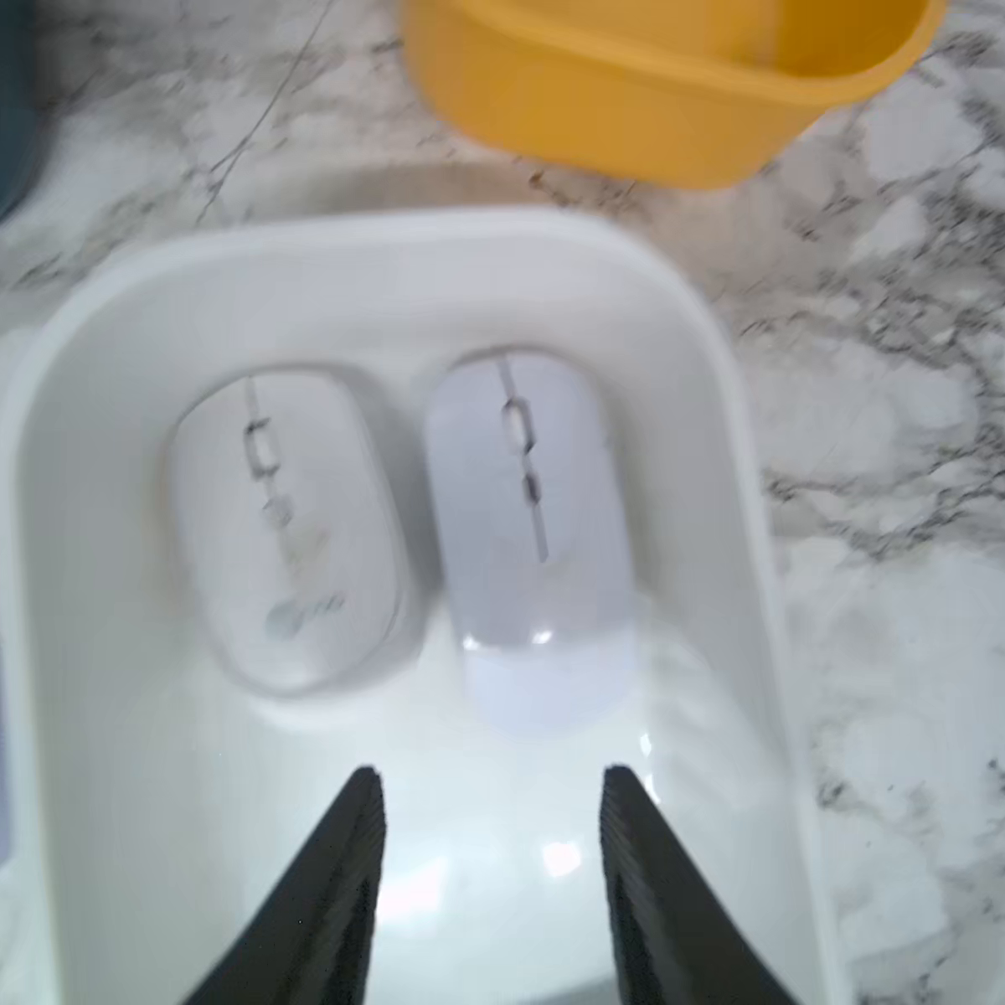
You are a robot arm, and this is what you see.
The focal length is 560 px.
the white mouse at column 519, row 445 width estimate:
5.7 cm.
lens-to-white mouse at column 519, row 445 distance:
16.9 cm.
